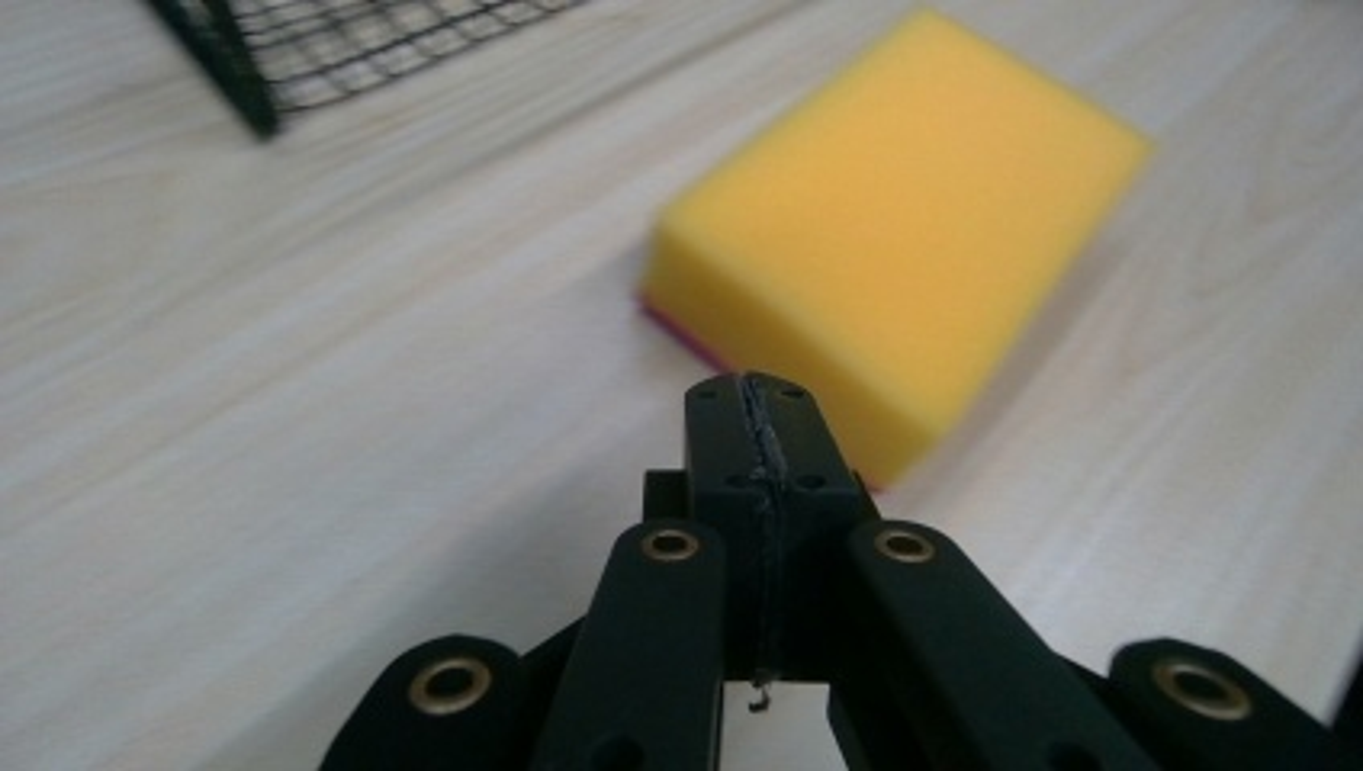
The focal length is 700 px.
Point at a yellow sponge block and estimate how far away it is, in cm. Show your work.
Location: (869, 248)
Endpoints: (773, 126), (1023, 322)
Span in the image = √((1023 − 773)² + (322 − 126)²) = 318 px
True span ≈ 6.6 cm
Distance = focal length × true span ÷ span in the image = 700 × 6.6 ÷ 318 = 14.5 cm
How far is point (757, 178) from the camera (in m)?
0.145
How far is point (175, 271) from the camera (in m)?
0.151
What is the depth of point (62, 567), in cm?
12.2
